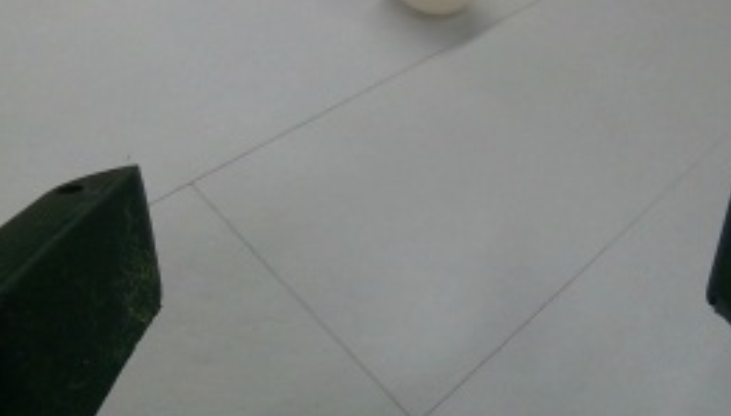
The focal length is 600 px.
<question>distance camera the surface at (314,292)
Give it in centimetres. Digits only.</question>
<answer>15.2</answer>
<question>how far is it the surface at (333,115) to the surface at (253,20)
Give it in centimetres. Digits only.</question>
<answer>5.8</answer>
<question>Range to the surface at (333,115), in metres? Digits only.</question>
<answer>0.195</answer>
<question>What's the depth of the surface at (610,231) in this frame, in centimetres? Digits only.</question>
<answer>17.1</answer>
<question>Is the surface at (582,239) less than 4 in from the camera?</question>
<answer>No.</answer>
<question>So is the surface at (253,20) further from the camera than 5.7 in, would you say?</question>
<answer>Yes.</answer>
